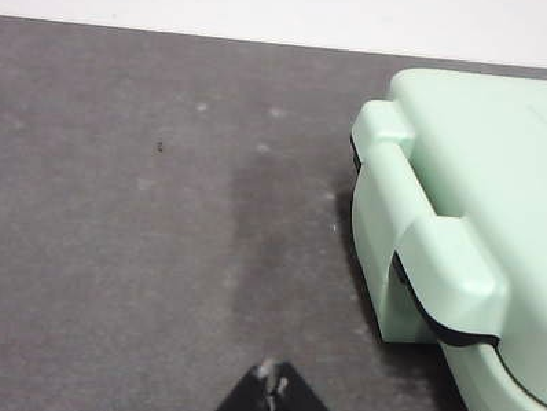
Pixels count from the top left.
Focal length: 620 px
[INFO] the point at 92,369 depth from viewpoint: 264 millimetres
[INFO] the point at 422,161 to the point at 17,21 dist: 514 millimetres
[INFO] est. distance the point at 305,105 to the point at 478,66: 269 millimetres
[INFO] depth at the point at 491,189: 263 millimetres
